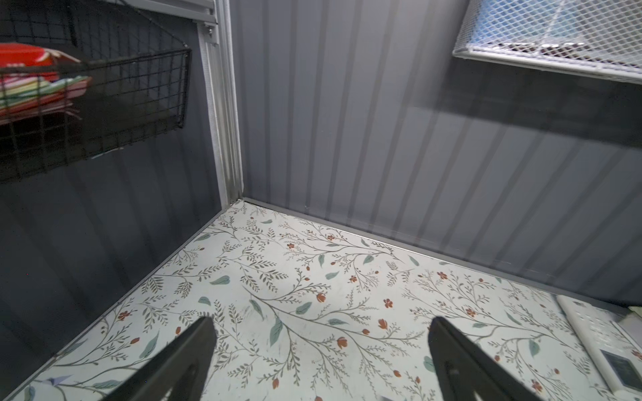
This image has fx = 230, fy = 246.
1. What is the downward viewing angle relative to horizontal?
33°.
